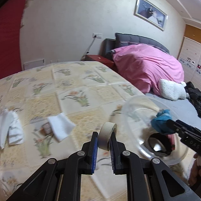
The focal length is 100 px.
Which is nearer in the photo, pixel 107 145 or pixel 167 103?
pixel 107 145

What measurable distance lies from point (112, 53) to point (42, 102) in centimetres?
151.7

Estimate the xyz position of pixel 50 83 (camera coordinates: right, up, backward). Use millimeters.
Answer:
(-181, 65, -318)

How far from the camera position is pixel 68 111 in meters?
0.234

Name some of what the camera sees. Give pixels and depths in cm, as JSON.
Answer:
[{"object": "tape roll", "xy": [107, 132], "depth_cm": 11.0}]

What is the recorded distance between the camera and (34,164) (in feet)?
0.385

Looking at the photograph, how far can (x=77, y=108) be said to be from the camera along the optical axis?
248 millimetres

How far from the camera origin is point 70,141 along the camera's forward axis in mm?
173

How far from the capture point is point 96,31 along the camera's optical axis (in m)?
1.427

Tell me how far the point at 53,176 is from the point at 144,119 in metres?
0.263

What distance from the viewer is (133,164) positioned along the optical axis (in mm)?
57

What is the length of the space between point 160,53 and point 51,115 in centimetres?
170.7

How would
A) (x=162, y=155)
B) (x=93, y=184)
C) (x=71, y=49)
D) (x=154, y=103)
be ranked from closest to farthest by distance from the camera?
(x=93, y=184)
(x=162, y=155)
(x=154, y=103)
(x=71, y=49)

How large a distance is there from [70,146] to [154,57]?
1404 millimetres

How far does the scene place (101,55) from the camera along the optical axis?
1719mm

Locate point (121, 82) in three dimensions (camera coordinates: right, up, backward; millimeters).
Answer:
(91, 75, -406)

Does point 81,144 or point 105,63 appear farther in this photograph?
point 105,63

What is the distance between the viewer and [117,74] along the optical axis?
1.547 ft
